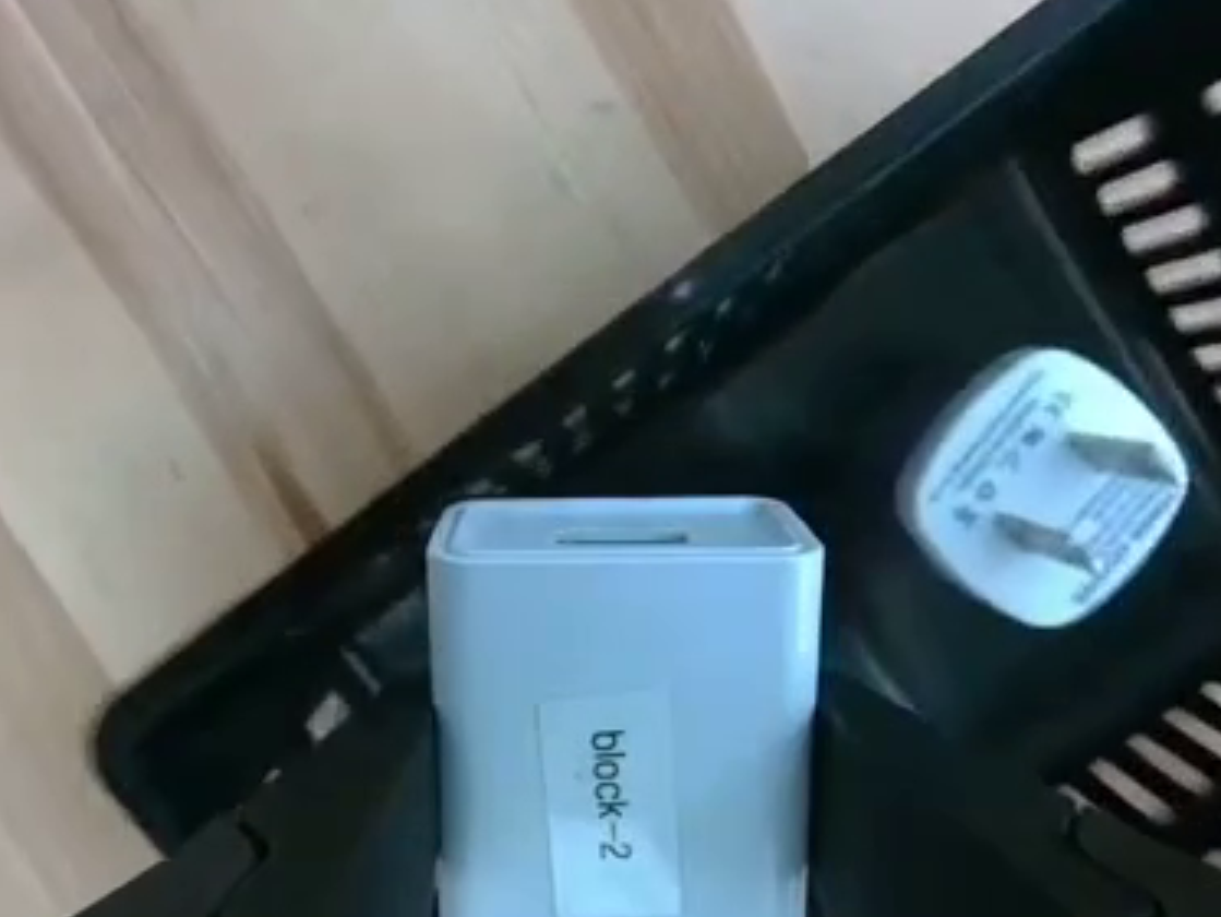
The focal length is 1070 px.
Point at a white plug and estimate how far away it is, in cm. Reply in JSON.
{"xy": [1045, 476], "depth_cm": 12.9}
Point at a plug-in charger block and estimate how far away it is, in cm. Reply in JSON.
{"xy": [623, 607], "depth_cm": 9.5}
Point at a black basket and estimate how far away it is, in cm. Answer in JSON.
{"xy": [1196, 188], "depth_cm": 13.7}
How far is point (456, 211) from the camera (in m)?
0.154
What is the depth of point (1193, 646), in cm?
16.6
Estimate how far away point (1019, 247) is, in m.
0.156
